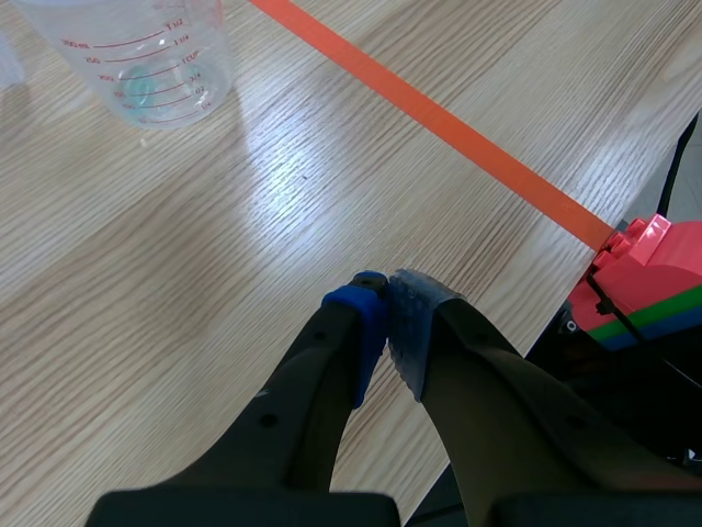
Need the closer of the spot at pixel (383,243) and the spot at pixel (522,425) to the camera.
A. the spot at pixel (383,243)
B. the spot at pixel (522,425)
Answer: B
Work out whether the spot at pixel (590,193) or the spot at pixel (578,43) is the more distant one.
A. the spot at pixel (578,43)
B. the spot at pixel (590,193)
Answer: A
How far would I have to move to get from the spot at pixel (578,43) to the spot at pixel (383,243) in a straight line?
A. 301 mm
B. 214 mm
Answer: B
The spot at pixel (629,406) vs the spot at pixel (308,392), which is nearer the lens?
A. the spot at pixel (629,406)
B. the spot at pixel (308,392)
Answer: B
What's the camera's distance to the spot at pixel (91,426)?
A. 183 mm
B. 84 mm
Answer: A
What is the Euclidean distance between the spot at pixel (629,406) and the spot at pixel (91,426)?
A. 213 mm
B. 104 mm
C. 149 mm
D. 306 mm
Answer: D
